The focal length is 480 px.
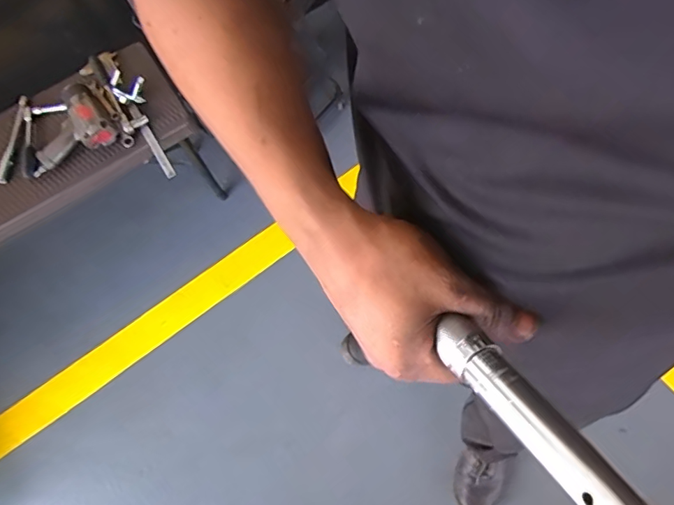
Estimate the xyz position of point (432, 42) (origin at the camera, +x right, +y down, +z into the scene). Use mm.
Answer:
(40, -86, 197)

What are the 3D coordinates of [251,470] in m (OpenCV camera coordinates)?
(-0.218, 0.565, 1.265)

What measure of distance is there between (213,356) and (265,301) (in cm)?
20.7

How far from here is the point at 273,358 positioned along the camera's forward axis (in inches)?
54.37

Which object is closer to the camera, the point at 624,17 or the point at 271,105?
the point at 624,17

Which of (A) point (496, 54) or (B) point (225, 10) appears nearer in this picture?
(A) point (496, 54)

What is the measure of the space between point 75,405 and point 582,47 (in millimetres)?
1530

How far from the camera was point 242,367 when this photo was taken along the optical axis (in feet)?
4.508

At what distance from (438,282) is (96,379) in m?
1.373

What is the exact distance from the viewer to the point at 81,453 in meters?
1.332

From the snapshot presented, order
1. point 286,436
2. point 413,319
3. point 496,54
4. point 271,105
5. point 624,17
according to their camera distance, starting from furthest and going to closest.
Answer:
1. point 286,436
2. point 271,105
3. point 413,319
4. point 496,54
5. point 624,17

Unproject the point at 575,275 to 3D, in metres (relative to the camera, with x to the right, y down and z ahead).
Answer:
(0.125, 0.012, 0.246)

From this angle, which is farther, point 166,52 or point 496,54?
point 166,52

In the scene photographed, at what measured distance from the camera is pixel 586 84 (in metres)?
0.172

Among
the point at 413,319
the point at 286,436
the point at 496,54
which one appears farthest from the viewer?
the point at 286,436

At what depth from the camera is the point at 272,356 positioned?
4.532ft

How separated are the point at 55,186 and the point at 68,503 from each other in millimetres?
816

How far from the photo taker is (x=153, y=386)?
1370mm

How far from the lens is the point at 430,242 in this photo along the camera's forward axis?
0.273 metres

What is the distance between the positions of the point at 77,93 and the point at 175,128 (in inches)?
8.67

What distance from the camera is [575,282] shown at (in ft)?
0.810

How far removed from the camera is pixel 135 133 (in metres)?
1.137

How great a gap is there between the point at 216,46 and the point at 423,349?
21.2cm
